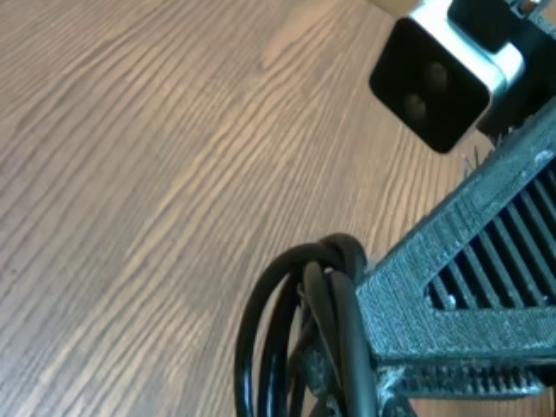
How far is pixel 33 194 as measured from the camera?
15.95 inches

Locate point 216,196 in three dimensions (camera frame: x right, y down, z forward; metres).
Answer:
(-0.046, -0.009, 0.456)

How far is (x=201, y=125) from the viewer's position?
1.638 feet

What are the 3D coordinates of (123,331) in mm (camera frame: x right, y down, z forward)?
(-95, 77, 366)

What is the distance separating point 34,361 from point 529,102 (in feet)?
0.988

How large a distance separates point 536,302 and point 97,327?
31.1 cm

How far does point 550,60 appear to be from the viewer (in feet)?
0.523

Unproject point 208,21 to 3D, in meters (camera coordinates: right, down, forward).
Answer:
(-0.069, -0.192, 0.593)

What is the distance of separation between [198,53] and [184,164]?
0.472 ft

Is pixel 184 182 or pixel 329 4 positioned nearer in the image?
pixel 184 182

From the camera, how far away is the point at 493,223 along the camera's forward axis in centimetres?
10.9

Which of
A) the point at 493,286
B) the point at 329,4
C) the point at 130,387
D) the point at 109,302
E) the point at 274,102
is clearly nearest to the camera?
the point at 493,286

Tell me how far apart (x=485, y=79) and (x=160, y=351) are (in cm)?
27.7

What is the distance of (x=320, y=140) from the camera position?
0.541 m

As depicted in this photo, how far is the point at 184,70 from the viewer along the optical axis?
1.749 feet

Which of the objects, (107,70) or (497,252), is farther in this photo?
(107,70)

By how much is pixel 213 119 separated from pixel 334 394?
0.440 m

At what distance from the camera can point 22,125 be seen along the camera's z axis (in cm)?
43.7

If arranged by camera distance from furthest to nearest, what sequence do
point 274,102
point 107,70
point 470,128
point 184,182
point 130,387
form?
1. point 274,102
2. point 107,70
3. point 184,182
4. point 130,387
5. point 470,128

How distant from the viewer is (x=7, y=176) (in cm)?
40.8

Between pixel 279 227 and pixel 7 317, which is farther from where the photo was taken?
pixel 279 227

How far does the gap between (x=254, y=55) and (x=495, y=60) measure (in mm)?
447

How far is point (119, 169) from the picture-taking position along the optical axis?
0.441 metres
